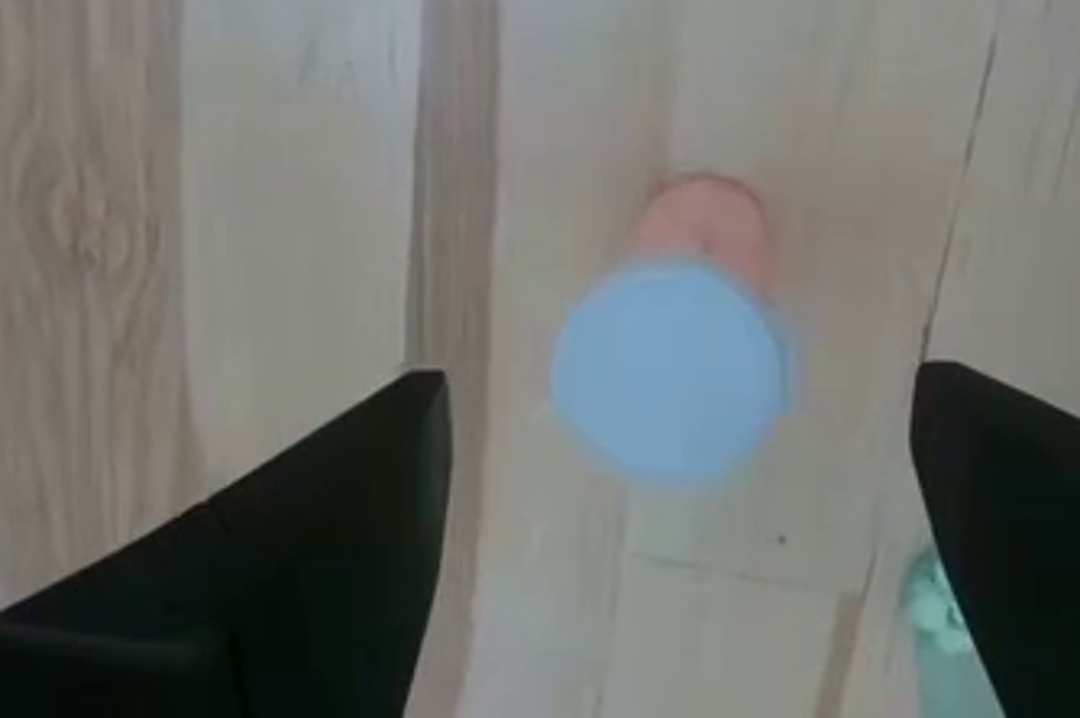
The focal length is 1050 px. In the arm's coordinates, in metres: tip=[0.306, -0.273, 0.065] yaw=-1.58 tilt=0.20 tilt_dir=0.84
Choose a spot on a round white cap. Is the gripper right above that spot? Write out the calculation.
Round white cap: at (670, 357)
Where the gripper would land: (679, 390)
Gap right in the picture ≈ -0.001 m
Gap up in the picture ≈ 0.003 m
Picture right, in the arm's axes = (cos(yaw), sin(yaw)) = (cos(-1.58), sin(-1.58)) = (-0.009, -1.000)
Picture up, in the arm's axes = (-sin(yaw), cos(yaw)) = (1.000, -0.009)
Move = gap right * picture right + gap up * picture up = -0.001 * (-0.009, -1.000) + 0.003 * (1.000, -0.009) = (0.003, 0.001) m
Goal = tip + move = (0.306, -0.273) + (0.003, 0.001) = (0.309, -0.272) m
Length of the move = sqrt(0.003^2 + 0.001^2) = 0.003 m
Lined up (within 0.02 m)? 0.003 < 0.02, so yes
